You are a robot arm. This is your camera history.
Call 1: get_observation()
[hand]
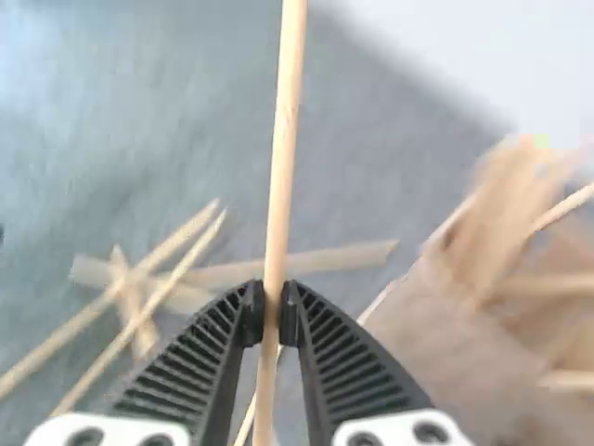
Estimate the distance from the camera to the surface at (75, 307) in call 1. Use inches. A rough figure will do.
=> 12 inches
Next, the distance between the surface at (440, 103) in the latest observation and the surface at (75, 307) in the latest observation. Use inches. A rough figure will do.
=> 16 inches
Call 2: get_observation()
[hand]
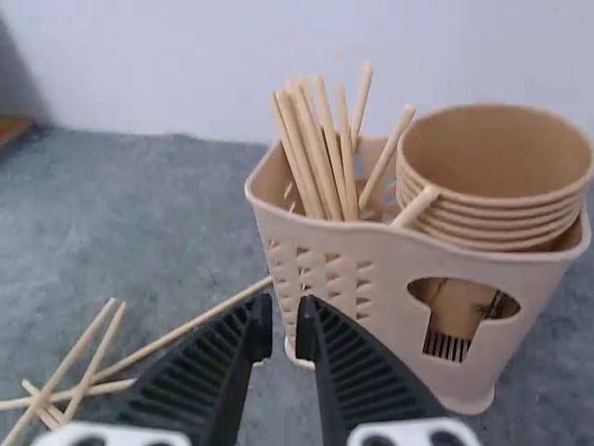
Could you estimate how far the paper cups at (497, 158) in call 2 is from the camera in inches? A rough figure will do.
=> 8 inches
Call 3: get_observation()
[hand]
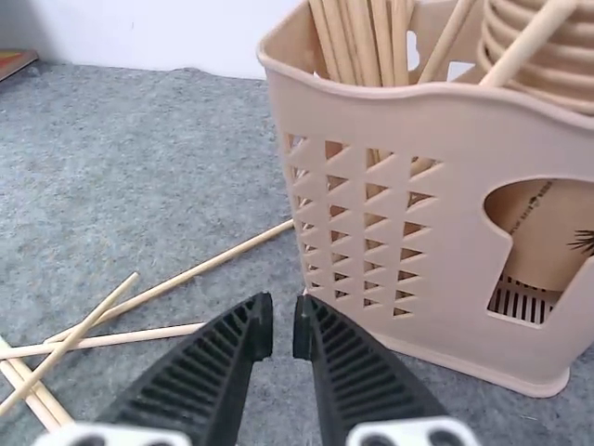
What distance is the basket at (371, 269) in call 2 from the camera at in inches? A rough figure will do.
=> 8 inches
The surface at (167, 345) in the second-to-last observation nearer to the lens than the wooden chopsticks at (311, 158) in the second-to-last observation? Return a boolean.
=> false
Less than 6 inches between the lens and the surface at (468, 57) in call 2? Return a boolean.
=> false
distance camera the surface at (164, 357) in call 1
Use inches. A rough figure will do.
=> 4 inches
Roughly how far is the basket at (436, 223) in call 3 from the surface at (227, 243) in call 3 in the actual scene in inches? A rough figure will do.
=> 7 inches
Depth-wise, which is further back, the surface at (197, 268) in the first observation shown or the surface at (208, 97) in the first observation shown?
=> the surface at (208, 97) in the first observation shown
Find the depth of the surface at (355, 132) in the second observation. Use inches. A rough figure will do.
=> 10 inches
